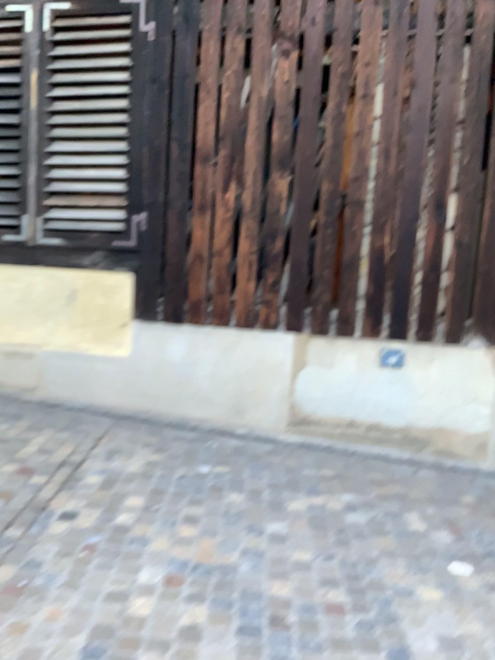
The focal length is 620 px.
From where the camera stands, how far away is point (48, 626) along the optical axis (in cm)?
211

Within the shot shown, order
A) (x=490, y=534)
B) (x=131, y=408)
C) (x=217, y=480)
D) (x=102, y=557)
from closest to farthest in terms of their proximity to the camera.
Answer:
(x=102, y=557)
(x=490, y=534)
(x=217, y=480)
(x=131, y=408)

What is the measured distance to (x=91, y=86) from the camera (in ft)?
13.9

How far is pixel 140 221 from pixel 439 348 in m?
2.20

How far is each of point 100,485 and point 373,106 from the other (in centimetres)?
286

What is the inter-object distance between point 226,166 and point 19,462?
7.46 ft

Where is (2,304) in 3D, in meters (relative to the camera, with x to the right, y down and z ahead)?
(-1.81, -0.19, 4.55)

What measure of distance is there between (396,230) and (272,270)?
85 centimetres

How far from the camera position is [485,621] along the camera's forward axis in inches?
94.0

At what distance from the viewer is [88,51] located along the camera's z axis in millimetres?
4189

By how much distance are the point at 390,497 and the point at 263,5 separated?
10.4 ft

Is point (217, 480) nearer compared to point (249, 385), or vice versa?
point (217, 480)

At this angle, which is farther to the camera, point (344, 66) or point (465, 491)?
point (344, 66)

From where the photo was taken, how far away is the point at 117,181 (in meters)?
4.29

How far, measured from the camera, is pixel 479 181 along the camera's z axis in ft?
13.1

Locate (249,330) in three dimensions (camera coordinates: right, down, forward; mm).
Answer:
(14, 5, 4271)

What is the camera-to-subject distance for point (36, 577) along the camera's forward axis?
2370 millimetres

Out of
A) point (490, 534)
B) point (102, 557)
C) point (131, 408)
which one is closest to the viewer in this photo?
point (102, 557)

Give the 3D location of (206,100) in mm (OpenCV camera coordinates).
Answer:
(-274, -1532, 4117)

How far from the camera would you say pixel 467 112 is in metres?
3.92

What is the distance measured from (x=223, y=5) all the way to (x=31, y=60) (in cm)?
138

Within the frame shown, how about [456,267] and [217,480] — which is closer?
[217,480]

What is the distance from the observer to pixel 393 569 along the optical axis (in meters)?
2.71
